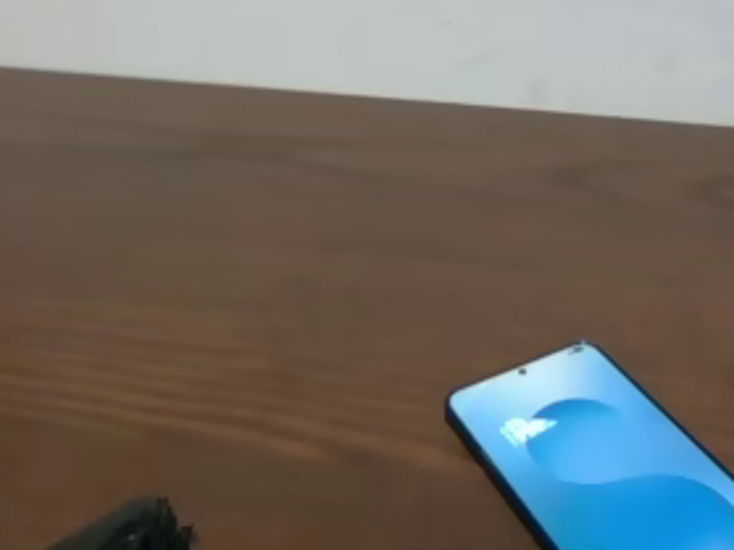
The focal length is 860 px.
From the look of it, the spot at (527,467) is 311 mm from the camera.
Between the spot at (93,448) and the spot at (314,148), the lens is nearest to the spot at (93,448).
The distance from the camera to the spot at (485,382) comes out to 351 mm.
